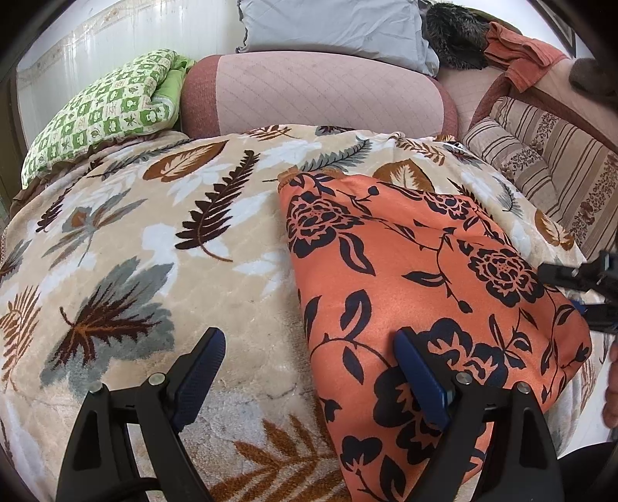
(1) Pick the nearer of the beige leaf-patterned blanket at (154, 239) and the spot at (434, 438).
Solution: The spot at (434, 438) is closest.
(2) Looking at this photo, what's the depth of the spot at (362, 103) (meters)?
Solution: 0.474 m.
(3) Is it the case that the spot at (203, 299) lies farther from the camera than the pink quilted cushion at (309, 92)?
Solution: No
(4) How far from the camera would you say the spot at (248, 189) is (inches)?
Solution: Estimated at 11.0 in.
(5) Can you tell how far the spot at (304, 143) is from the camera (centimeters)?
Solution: 38.7 cm or so.
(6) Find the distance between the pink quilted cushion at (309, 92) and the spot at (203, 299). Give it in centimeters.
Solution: About 50.8 cm, straight-line.
